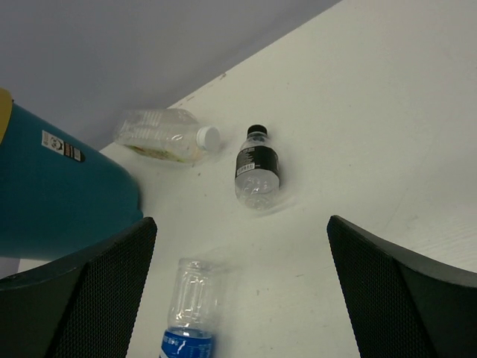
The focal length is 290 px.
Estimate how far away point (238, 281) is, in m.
0.408
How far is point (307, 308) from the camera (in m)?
0.351
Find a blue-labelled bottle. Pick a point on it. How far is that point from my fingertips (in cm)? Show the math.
Where the fingertips would meet: pixel (241, 219), depth ≈ 14.9 cm
Blue-labelled bottle: pixel (188, 337), depth ≈ 35.4 cm
Ahead = object depth - fingertip depth = 35.4 - 14.9 = 20.5 cm
Right of the fingertips ≈ -6.7 cm
Down from the fingertips ≈ 16.9 cm
Straight-line distance = √(ahead² + right² + down²) = √(20.5² + (-6.7)² + 16.9²) = 27.4 cm
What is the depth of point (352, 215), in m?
0.364
